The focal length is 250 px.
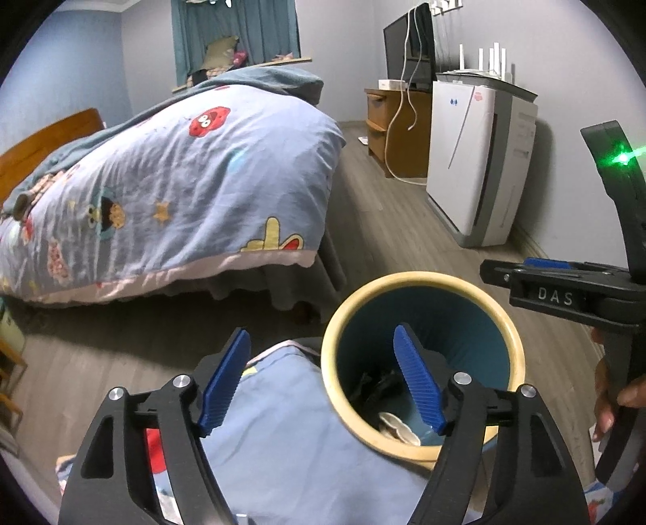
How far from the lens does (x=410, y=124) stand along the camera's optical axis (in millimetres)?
1053

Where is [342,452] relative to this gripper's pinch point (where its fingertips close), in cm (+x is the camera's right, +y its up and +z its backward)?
(2.1, -15.5, -7.1)

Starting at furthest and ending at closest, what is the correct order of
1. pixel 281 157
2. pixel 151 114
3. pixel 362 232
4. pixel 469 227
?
pixel 362 232, pixel 469 227, pixel 151 114, pixel 281 157

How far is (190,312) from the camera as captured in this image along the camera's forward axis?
659mm

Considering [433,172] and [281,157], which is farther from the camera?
[433,172]

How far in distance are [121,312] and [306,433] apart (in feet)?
2.722

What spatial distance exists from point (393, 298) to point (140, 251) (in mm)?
467

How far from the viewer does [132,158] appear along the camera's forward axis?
0.343 m

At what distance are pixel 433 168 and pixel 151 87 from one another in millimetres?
3209

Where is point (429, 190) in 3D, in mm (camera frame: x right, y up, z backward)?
(472, 340, -998)

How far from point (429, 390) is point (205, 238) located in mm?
323

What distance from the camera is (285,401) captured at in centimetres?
24.9

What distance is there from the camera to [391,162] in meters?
1.215

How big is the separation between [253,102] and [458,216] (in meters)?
0.763

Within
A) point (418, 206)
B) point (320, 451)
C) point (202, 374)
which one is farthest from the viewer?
point (418, 206)

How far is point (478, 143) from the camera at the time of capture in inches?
22.43

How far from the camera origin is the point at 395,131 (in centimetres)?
109.0

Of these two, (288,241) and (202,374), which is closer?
(202,374)

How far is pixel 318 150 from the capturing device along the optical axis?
0.292 m

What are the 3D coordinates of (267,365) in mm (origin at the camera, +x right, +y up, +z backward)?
(-69, -123, -287)

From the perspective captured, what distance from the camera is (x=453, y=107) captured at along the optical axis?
634 mm

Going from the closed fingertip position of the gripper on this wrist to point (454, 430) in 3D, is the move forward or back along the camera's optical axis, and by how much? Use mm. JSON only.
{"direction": "back", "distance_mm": 79}

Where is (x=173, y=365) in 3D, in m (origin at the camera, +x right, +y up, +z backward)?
(-0.391, -0.259, -0.529)

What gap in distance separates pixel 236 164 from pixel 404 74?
1132mm

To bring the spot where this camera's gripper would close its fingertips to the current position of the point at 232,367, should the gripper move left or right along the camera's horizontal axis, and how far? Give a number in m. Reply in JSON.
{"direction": "left", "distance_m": 0.036}

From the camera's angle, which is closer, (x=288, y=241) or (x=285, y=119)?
(x=288, y=241)

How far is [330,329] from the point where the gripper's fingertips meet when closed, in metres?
0.167
